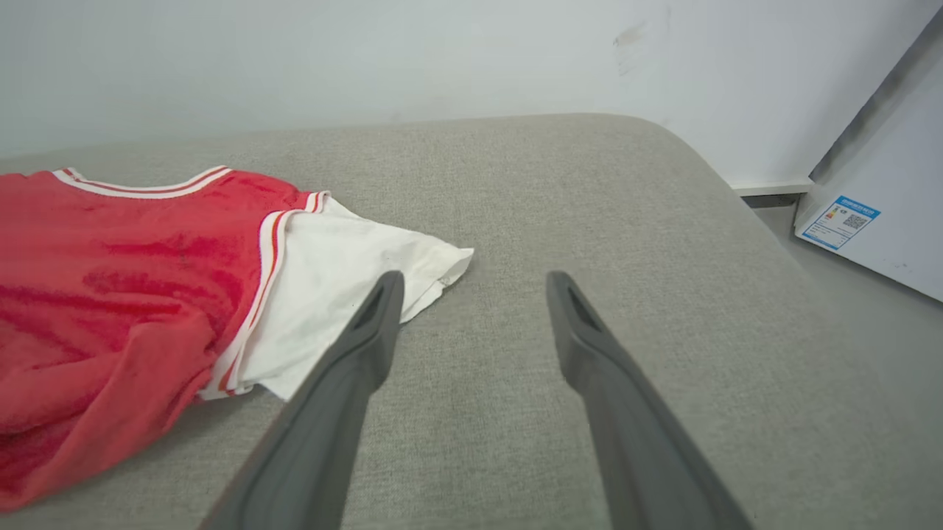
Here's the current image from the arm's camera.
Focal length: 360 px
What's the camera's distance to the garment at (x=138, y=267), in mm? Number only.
203
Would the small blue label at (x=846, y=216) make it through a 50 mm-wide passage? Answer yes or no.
no
